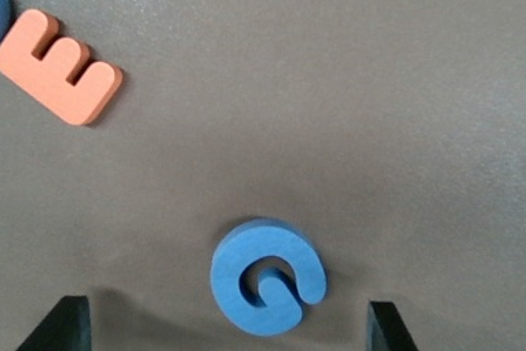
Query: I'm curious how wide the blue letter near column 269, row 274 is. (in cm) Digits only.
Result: 3.2
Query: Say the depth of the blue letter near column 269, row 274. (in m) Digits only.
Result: 0.153
